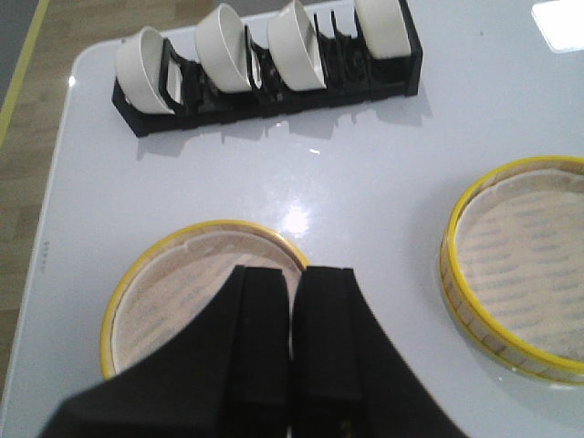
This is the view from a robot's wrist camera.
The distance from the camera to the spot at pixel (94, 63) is 74 cm.
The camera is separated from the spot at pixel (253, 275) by 11 cm.
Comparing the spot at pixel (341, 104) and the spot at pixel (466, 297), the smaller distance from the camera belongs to the spot at pixel (466, 297).
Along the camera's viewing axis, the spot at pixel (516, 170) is 48 cm out.
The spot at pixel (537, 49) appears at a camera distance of 63 cm.
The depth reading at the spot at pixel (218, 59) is 56 cm.
